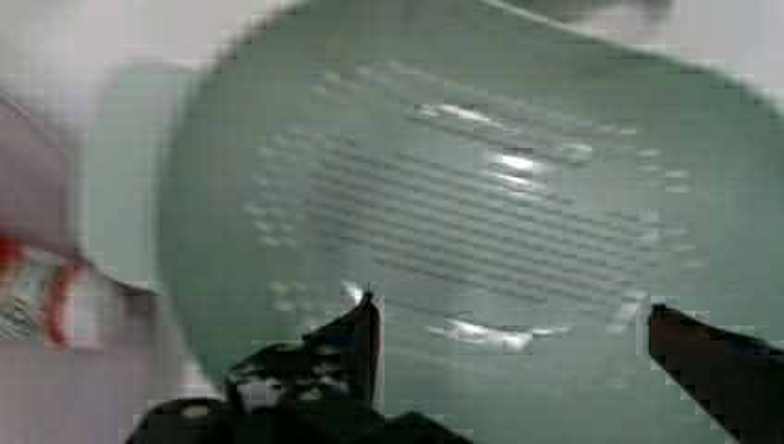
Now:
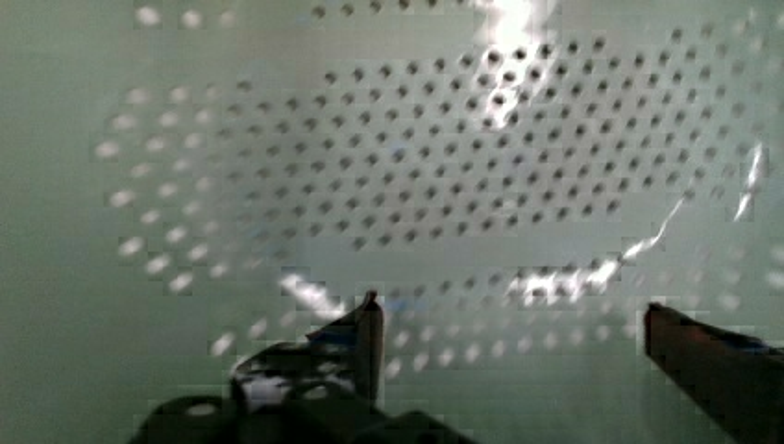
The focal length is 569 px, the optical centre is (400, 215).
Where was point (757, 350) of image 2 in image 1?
on the gripper
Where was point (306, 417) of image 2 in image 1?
on the gripper
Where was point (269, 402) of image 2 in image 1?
on the gripper
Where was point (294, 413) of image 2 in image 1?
on the gripper
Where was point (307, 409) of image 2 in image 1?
on the gripper
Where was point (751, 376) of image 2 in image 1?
on the gripper
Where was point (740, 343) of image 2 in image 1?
on the gripper
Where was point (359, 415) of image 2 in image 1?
on the gripper
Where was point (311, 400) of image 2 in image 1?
on the gripper
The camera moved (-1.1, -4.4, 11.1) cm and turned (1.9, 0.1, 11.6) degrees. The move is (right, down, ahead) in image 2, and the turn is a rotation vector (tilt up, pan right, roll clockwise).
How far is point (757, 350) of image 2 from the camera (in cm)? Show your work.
Same point in image 1: it moves with the camera, so can't triangulate
Depth by eye ~ 12.7 cm
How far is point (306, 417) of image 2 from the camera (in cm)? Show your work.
Same point in image 1: it moves with the camera, so can't triangulate
Depth by eye ~ 9.7 cm
